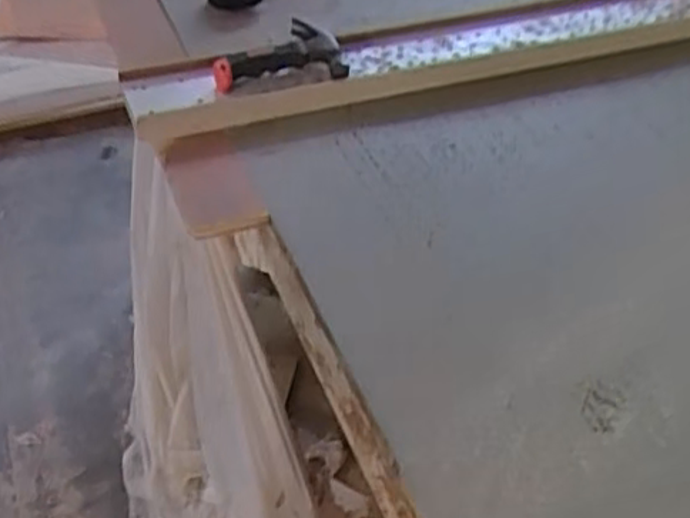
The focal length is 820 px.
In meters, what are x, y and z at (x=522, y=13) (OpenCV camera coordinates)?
(0.210, -0.291, 1.041)

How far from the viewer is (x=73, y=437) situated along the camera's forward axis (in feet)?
5.218

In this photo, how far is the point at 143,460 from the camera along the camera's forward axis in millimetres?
1510

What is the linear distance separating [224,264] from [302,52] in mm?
446

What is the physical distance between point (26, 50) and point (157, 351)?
3.664ft

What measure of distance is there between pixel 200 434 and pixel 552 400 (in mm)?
886

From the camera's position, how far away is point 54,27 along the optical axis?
2.210 meters

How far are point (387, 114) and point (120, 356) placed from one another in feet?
2.850

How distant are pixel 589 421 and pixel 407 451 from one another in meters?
0.154

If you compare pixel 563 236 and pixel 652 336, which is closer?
pixel 652 336

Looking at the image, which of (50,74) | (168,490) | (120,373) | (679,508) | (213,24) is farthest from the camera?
(50,74)

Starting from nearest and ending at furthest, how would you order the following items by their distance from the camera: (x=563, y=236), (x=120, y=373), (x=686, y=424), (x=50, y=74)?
(x=686, y=424) → (x=563, y=236) → (x=120, y=373) → (x=50, y=74)

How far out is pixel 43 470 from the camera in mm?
1469

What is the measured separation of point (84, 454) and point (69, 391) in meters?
0.144

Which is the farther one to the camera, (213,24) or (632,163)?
(213,24)

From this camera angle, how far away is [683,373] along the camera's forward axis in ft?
2.328

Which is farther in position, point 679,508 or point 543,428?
point 543,428

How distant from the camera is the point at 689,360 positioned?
716 mm

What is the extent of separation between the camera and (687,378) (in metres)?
0.708

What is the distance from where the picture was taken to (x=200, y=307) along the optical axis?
143.8 cm

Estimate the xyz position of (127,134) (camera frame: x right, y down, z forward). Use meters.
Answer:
(-0.533, -0.301, 2.009)

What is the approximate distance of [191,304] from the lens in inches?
57.61

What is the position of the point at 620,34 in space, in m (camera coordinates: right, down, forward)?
(0.330, -0.267, 1.053)
